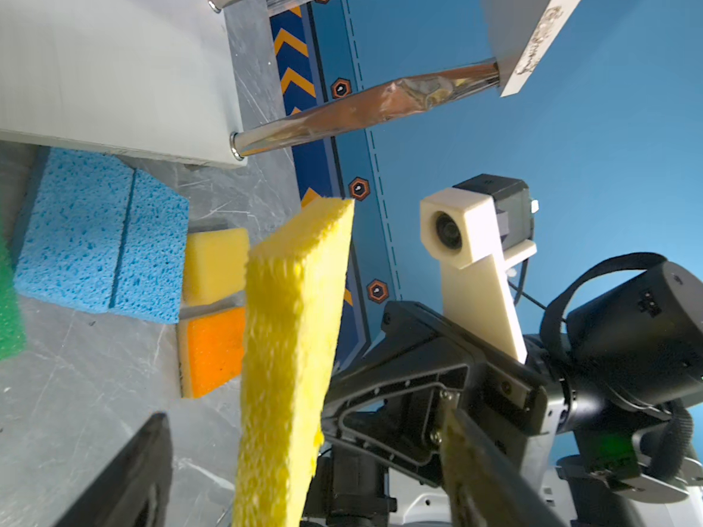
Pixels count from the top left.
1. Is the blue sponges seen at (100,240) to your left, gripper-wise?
yes
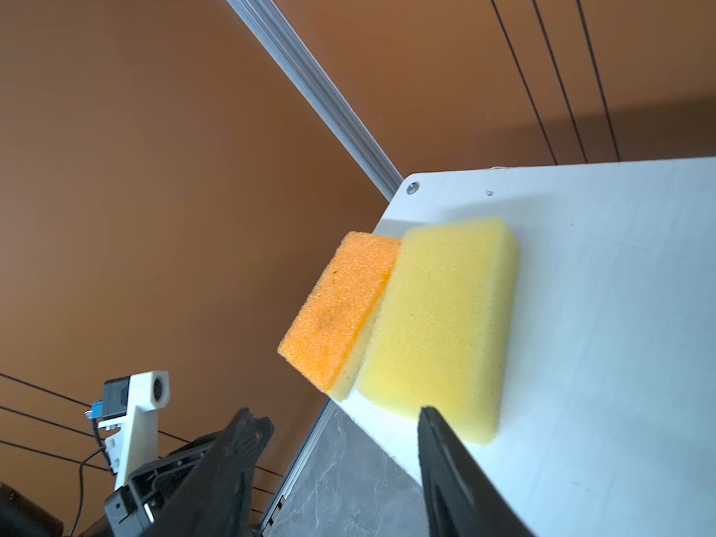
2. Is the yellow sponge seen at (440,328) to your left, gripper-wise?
no
